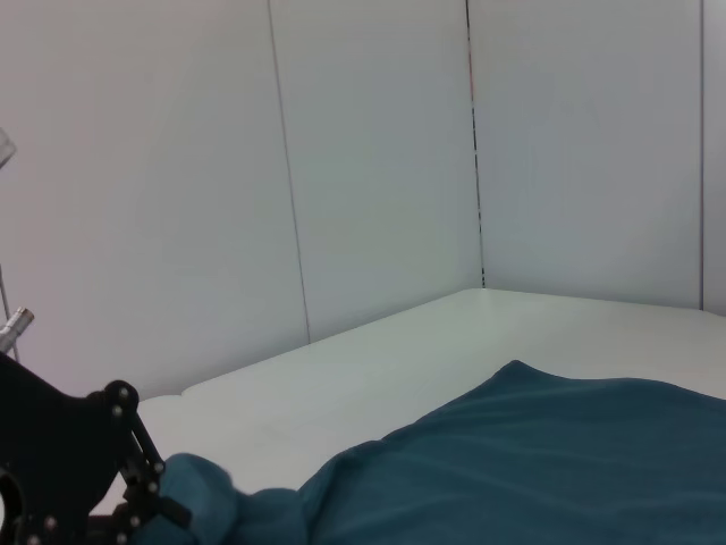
Operator: What depth would a depth sensor at the camera report for pixel (x=267, y=261) in mm? Tell me briefly.
Robot: Estimated at 943 millimetres.
Operator: I want to know how far pixel (x=458, y=495) is from the camera. [mm] Tell me briefly.
Robot: I'd say 522 millimetres.
Operator: From where this photo was taken, how far away is pixel (x=515, y=114) in mm? Tell me briefly.
Robot: 1118 millimetres.
Operator: Pixel (x=379, y=253) closer than pixel (x=524, y=521)? True or false?
Robot: false
Operator: How far into the scene is pixel (x=553, y=313), counting from the camera in mm? Tell me briefly.
Robot: Its depth is about 1000 millimetres.
